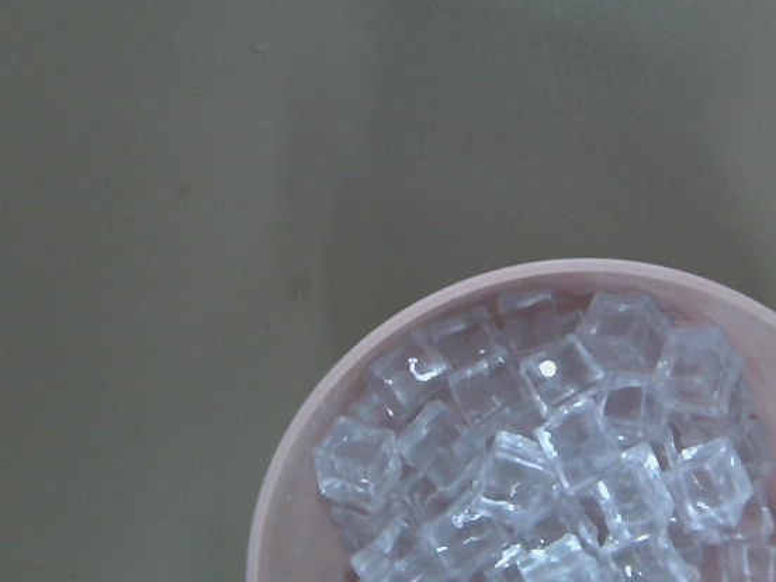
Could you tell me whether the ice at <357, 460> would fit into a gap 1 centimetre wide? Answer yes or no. No.
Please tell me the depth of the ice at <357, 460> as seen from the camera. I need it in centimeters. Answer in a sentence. The z-distance from the camera to the ice at <357, 460> is 22.4 centimetres.
